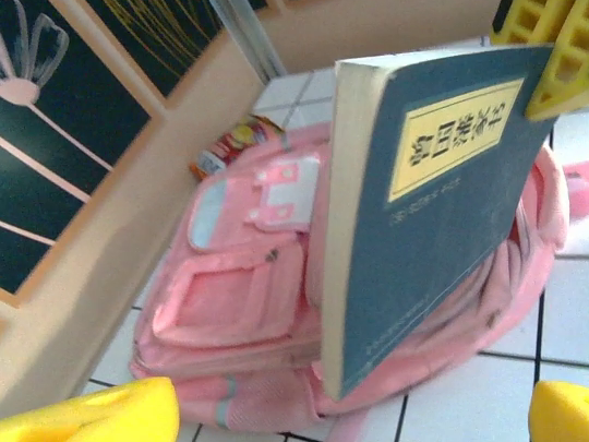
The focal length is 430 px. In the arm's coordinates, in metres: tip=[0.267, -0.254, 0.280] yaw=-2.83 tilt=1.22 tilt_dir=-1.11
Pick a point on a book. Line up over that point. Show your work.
Book: pixel (436, 200)
Where the gripper would land: below the picture
Error right in the picture ≈ 0.022 m
Error up in the picture ≈ 0.089 m
Picture right, in the arm's axes = (cos(yaw), sin(yaw)) = (cos(-2.83), sin(-2.83)) = (-0.952, -0.307)
Picture up, in the arm's axes = (-sin(yaw), cos(yaw)) = (0.307, -0.952)
Move = error right × picture right + error up × picture up = 0.022 × (-0.952, -0.307) + 0.089 × (0.307, -0.952) = (0.006, -0.091) m
Target = tip + move = (0.267, -0.254) + (0.006, -0.091) = (0.273, -0.345) m
Length of the move = √(0.006² + (-0.091)²) = 0.091 m
Already lined up (within 0.02 m)? 0.091 ≥ 0.02, so no
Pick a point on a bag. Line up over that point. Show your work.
Bag: pixel (240, 288)
Where the gripper would land: below the picture
Error right in the picture ≈ -0.202 m
Error up in the picture ≈ 0.221 m
Picture right, in the arm's axes = (cos(yaw), sin(yaw)) = (cos(-2.83), sin(-2.83)) = (-0.952, -0.307)
Picture up, in the arm's axes = (-sin(yaw), cos(yaw)) = (0.307, -0.952)
Move = error right × picture right + error up × picture up = -0.202 × (-0.952, -0.307) + 0.221 × (0.307, -0.952) = (0.260, -0.148) m
Target = tip + move = (0.267, -0.254) + (0.260, -0.148) = (0.527, -0.402) m
Length of the move = √(0.260² + (-0.148)²) = 0.299 m
Already lined up (within 0.02 m)? 0.299 ≥ 0.02, so no
